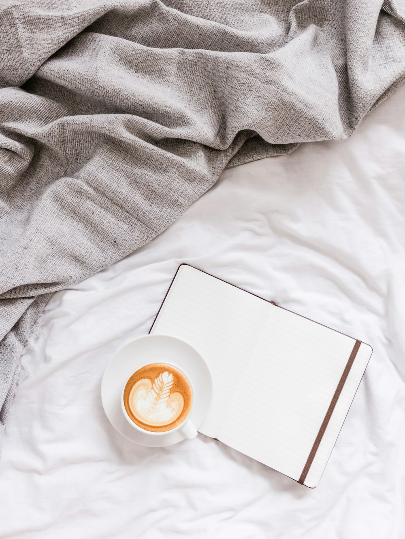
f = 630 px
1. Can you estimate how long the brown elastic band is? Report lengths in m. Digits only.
0.205
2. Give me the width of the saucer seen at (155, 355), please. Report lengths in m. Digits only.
0.147
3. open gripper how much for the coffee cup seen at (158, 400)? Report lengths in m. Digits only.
0.098
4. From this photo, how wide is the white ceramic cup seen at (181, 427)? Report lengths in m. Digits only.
0.092
